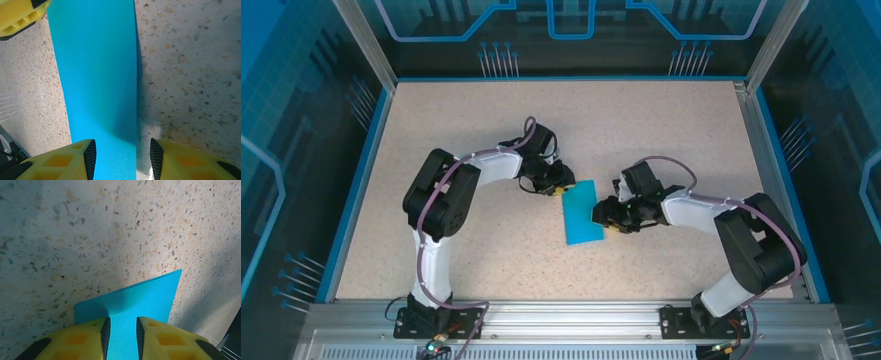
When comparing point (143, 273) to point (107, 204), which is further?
point (143, 273)

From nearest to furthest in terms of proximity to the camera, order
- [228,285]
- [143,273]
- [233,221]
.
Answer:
[143,273] → [233,221] → [228,285]

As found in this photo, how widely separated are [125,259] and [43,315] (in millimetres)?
49

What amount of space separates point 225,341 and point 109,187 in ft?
2.40

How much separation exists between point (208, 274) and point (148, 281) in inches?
4.25

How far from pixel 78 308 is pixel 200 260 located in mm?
124

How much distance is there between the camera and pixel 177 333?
6.7 cm

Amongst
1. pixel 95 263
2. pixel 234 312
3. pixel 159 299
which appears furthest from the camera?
pixel 234 312

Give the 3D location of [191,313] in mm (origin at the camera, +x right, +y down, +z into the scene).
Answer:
(94, 57, 191)

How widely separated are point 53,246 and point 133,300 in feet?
0.21

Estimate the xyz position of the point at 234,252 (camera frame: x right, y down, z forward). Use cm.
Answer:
(15.8, -2.4, 20.1)

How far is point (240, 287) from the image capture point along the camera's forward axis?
0.34m

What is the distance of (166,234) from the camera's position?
3.75 inches

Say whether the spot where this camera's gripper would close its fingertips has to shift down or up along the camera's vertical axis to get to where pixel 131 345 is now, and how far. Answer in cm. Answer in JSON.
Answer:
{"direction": "down", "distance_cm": 3.2}

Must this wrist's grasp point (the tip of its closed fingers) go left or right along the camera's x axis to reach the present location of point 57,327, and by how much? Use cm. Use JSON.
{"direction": "left", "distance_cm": 3.2}

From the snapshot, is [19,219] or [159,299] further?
[159,299]

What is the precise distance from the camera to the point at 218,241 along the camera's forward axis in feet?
0.50

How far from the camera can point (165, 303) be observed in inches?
5.23

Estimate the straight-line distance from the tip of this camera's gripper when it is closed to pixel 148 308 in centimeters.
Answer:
3.2

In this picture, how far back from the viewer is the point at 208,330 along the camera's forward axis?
30.2 cm

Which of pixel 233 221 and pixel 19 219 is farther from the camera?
pixel 233 221

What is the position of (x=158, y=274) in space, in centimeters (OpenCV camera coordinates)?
(2.8, 0.3, 10.8)

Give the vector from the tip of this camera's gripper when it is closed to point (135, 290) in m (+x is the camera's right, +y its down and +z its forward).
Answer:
(0.009, -0.020, 0.005)

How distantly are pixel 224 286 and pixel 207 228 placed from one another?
16.6 centimetres

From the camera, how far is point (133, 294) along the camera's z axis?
0.325 feet

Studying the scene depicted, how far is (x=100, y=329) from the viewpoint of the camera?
0.07 meters

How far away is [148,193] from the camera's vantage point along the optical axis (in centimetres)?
7.4
